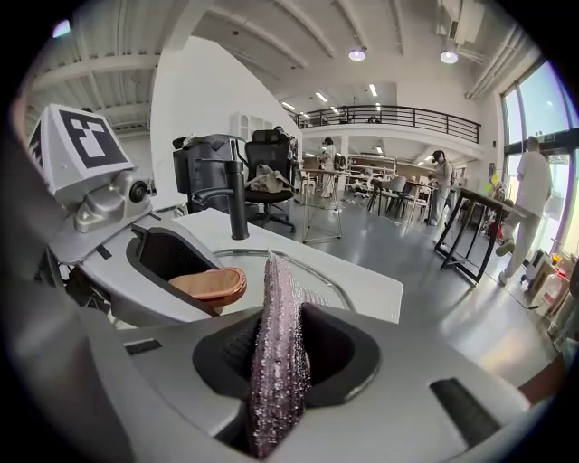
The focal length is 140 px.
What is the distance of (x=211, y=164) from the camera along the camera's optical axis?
1.13 m

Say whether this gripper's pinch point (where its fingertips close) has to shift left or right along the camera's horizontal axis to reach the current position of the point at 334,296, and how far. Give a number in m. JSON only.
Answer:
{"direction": "right", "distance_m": 0.063}

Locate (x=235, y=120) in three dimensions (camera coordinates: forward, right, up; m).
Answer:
(2.054, -1.072, 2.179)

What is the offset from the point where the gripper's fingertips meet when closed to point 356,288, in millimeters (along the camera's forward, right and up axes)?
(71, 101, -26)

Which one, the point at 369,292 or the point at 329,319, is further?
the point at 369,292

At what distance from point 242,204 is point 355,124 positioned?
5.84 meters

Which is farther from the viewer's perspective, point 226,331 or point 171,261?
point 171,261

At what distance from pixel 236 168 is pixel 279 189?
3.321 ft

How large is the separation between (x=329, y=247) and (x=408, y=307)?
2.525ft

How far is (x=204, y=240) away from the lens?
0.31 metres

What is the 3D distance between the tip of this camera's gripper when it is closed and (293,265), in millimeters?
118

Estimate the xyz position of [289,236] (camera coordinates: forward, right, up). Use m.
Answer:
(1.366, -0.026, -0.023)

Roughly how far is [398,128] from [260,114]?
449.1cm

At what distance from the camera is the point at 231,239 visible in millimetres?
317

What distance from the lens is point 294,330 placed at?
6.7 centimetres

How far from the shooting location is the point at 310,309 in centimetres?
7.9

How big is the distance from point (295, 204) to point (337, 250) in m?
1.53

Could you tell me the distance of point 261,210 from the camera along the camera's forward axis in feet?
6.21

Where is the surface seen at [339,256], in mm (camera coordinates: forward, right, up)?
(1095, 401, -185)

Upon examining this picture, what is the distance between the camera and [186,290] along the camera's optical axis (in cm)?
8.1

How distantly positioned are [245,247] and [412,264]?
1378mm

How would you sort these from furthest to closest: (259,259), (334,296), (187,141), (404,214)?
(404,214) > (187,141) > (259,259) > (334,296)

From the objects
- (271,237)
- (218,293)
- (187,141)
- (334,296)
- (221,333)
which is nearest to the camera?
(221,333)

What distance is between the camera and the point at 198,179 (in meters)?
1.21

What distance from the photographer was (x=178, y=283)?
86 millimetres

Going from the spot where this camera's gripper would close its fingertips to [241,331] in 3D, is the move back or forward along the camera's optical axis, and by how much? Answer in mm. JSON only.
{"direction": "back", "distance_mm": 43}
